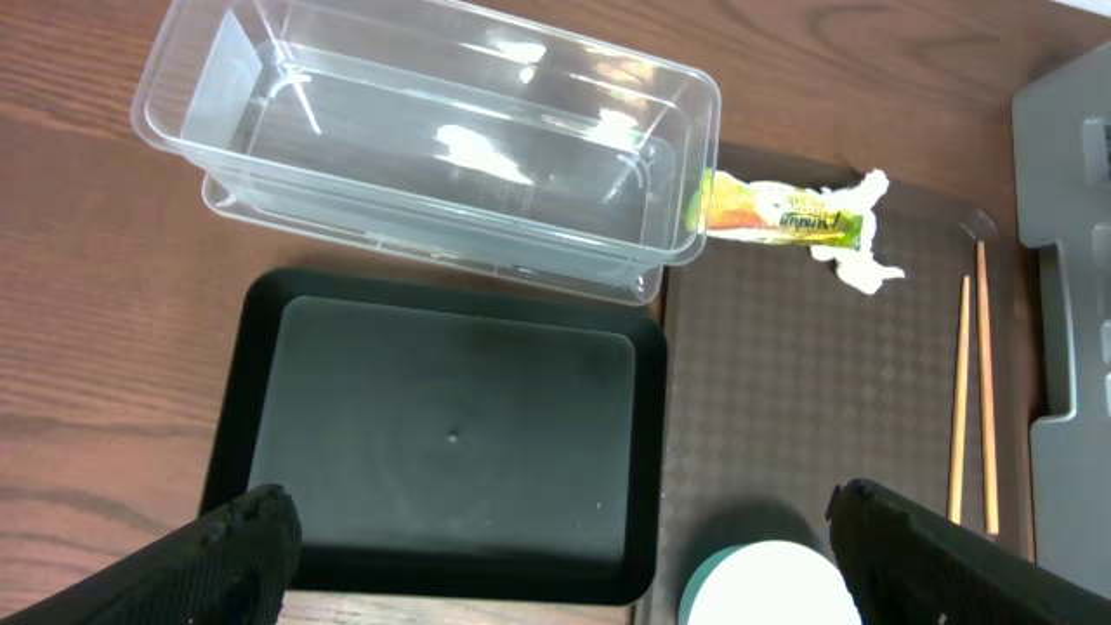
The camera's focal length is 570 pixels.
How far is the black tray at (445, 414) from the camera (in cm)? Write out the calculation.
Physical size ≈ 28.6 cm
Edge pixels: (221, 420), (658, 473)
Apparent size = √((658 - 221)² + (473 - 420)²) = 440 px
Distance from the camera = focal length · physical size / apparent size = 570 · 28.6 / 440 = 37.0 cm
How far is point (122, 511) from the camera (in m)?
0.340
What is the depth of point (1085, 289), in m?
0.436
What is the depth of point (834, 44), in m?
0.510
